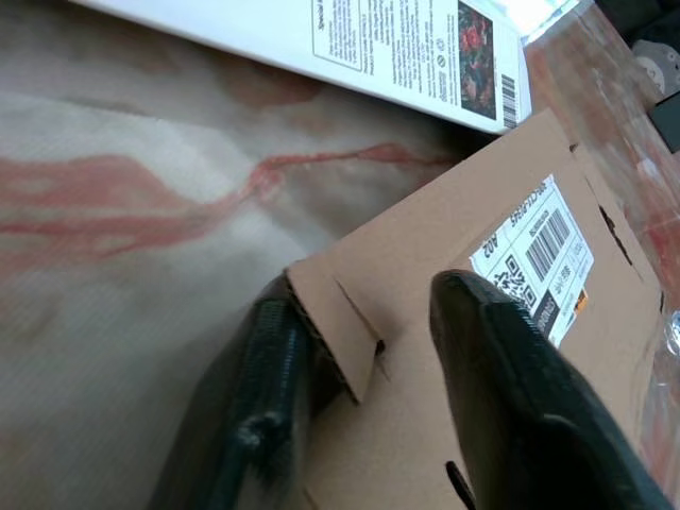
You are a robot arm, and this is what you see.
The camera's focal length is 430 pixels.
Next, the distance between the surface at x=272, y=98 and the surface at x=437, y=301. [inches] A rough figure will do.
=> 3
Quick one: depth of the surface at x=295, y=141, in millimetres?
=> 132
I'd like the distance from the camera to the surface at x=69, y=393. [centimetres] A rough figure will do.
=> 8
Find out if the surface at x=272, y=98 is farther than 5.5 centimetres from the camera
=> Yes
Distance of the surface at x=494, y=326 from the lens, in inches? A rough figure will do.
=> 3
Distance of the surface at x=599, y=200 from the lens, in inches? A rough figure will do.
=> 9
